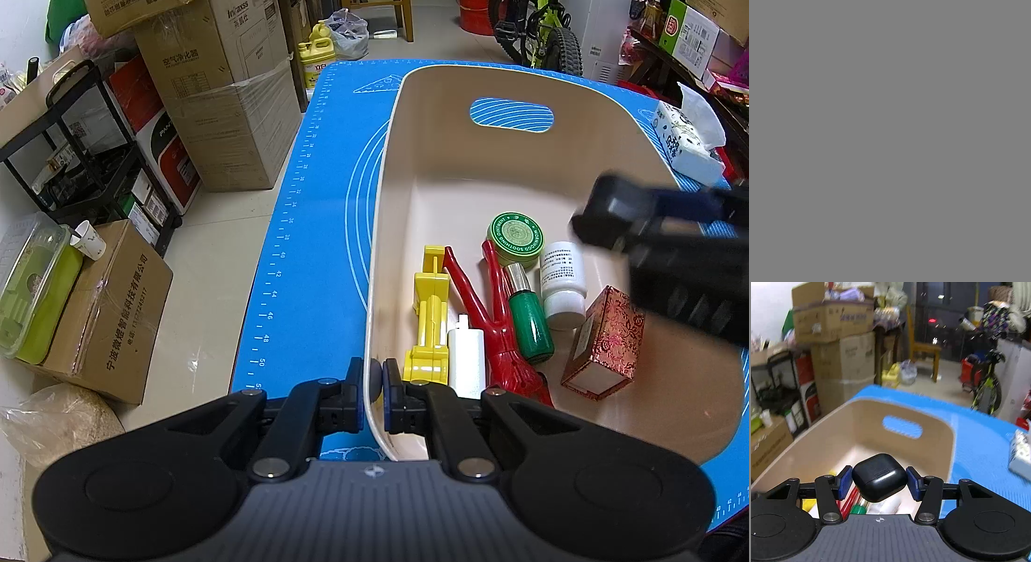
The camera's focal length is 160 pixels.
[request] please estimate depth for the black earbud case located at [879, 479]
[reply] Approximately 11.5 cm.
[request] From the bin located at [829, 437], how far is the black earbud case located at [879, 479]?
[reply] Approximately 18.6 cm.
[request] Could you estimate how far point [869, 384] is from the camera?
[reply] Approximately 121.0 cm.
[request] Give me the range from the camera to the bin located at [829, 437].
[reply] Approximately 27.1 cm.
[request] Is point [782, 359] nearer to the point the photo was taken from than point [867, 523]? True or false?
[reply] False.
[request] Tell me the distance from the viewpoint to point [959, 397].
[reply] Approximately 167.3 cm.
[request] Along the viewing direction, how far away is point [818, 386]?
[reply] Approximately 100.1 cm.
